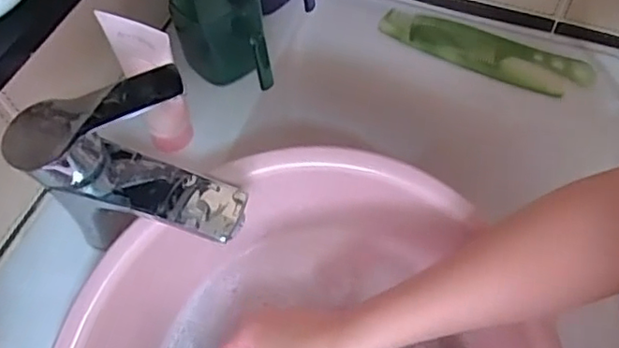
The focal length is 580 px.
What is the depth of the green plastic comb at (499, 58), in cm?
65.3
